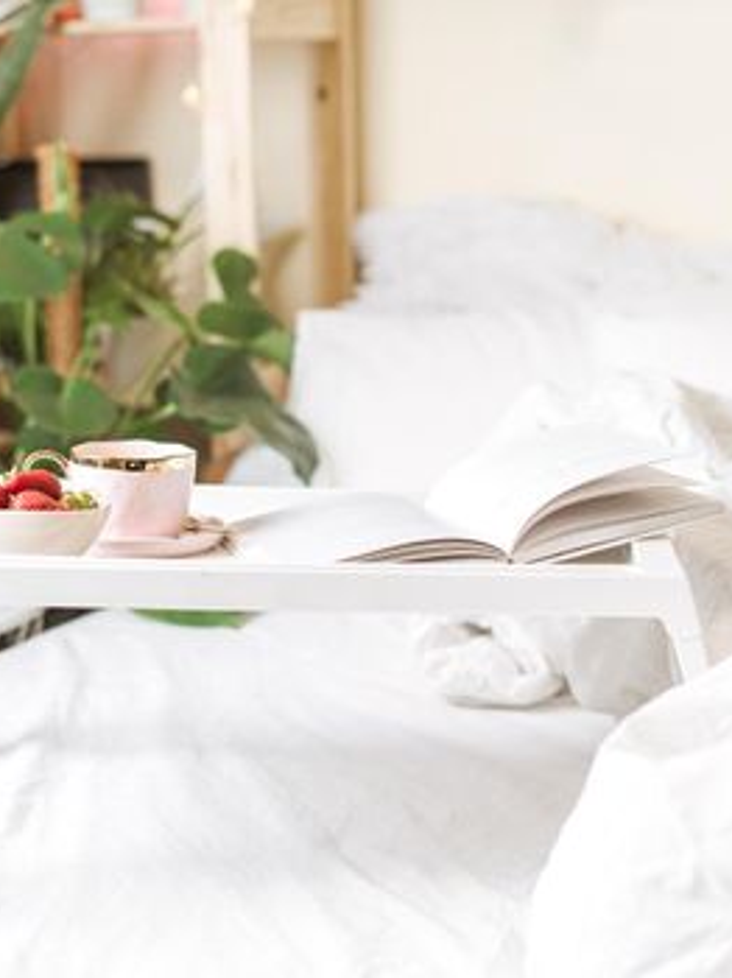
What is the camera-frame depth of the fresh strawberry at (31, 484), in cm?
126.3
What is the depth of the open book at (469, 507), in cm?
123.3
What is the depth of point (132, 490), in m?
1.258
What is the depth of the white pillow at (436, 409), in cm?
204.7
